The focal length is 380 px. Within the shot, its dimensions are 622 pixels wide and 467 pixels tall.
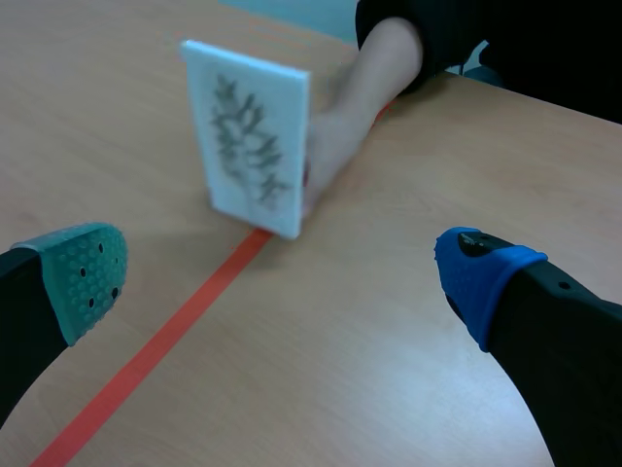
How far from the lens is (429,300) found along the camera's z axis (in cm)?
34.0

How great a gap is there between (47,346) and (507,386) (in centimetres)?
31.3

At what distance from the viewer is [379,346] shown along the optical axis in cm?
31.3

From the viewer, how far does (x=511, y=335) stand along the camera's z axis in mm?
86

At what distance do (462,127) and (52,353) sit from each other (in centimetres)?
50.5

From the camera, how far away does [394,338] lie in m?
0.318

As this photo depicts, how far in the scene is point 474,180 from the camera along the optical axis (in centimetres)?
43.5

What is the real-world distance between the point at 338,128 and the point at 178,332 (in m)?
0.240

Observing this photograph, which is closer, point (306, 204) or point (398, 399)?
point (398, 399)

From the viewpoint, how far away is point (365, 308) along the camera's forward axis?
13.15 inches

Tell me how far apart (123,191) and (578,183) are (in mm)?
516

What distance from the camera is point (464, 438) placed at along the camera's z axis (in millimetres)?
272

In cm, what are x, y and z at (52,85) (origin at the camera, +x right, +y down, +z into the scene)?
(-38.2, -21.2, 54.2)

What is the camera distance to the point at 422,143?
0.474 metres

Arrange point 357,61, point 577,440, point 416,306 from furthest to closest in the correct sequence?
point 357,61
point 416,306
point 577,440

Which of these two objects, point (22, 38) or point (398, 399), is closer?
point (398, 399)

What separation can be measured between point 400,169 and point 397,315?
0.186m

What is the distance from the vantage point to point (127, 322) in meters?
0.320

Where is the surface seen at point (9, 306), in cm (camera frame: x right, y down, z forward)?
(-6.0, 1.5, 7.4)

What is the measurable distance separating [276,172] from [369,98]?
170 mm

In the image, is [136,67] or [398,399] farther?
[136,67]

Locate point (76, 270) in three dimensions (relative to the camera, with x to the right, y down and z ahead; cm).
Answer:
(-5.7, 0.9, 8.9)

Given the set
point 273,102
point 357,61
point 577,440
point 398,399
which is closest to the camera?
point 577,440
